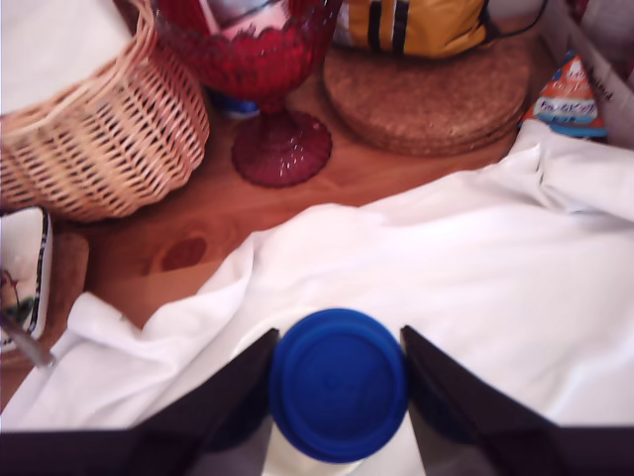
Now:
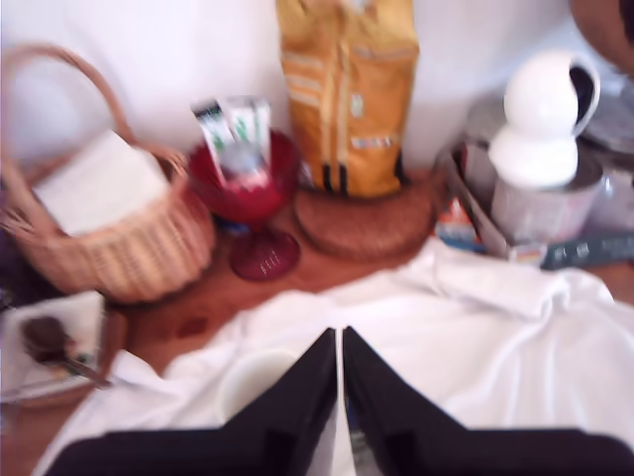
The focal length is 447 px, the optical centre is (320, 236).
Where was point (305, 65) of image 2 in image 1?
out of view
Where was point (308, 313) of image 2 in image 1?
[348, 236]
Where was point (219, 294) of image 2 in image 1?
[220, 205]
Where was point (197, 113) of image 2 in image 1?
out of view
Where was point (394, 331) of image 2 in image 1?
[479, 263]
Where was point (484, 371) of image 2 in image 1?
[622, 324]
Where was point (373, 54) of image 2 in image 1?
out of view
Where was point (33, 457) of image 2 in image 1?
out of view
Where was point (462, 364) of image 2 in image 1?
[587, 314]
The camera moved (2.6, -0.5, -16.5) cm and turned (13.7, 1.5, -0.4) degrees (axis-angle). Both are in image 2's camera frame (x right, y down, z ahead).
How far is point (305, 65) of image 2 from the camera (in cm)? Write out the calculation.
Match in image 1: out of view, so can't triangulate
Depth by eye: about 48.3 cm
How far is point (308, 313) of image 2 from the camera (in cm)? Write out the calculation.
Match in image 1: (348, 236)
Lens distortion: small
Without the rotation = (348, 236) rotated by (-13.7, -1.5, 0.4) degrees = (336, 345)
Parallax in y = 345 - 313 = 32 px
Pixels from centre = 345 - 236 = 109 px
Depth = (focal length * move down - pixels from centre * move ahead) / parallax = (447 * (-0.5) - 109 * (-16.5)) / 32 = (-223.5 - (-1798.5)) / 32 = 1575 / 32 = 49.2 cm
